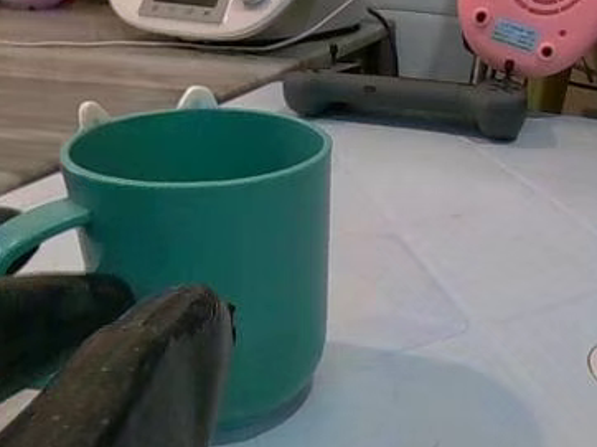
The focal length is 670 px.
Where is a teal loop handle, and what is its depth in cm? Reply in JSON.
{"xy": [25, 231], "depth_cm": 17.3}
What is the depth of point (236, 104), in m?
0.60
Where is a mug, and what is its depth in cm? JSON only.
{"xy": [202, 193], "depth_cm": 17.7}
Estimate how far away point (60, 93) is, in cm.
60.7
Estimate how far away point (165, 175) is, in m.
0.24
